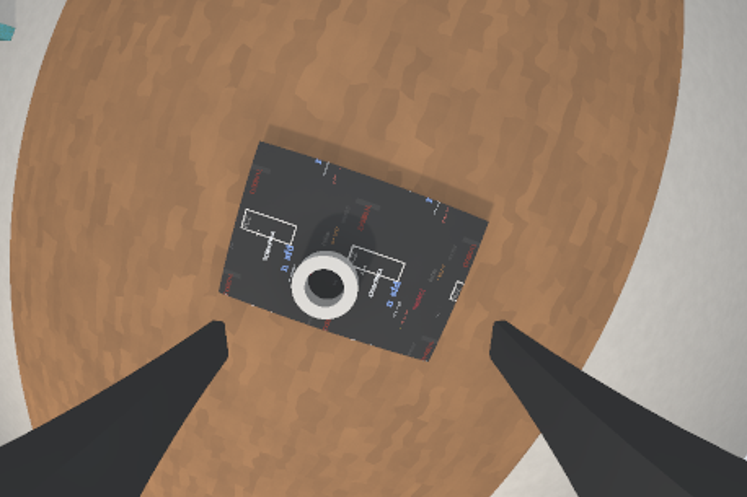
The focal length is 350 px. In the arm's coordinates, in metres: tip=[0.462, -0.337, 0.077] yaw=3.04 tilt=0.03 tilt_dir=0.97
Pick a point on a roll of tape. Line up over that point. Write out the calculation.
Roll of tape: pixel (317, 302)
Going straight down, the gripper lands at: (361, 255)
Error right in the image ≈ -0.036 m
Error up in the image ≈ -0.037 m
Image right, in the arm's axes = (cos(yaw), sin(yaw)) = (cos(3.04), sin(3.04)) = (-0.995, 0.101)
Image up, in the arm's axes = (-sin(yaw), cos(yaw)) = (-0.101, -0.995)
Move = error right × image right + error up × image up = -0.036 × (-0.995, 0.101) + (-0.037) × (-0.101, -0.995) = (0.040, 0.033) m
Goal = tip + move = (0.462, -0.337) + (0.040, 0.033) = (0.502, -0.304) m
Length of the move = √(0.040² + 0.033²) = 0.052 m
Lined up before the move (within 0.02 m)? 0.052 ≥ 0.02, so no
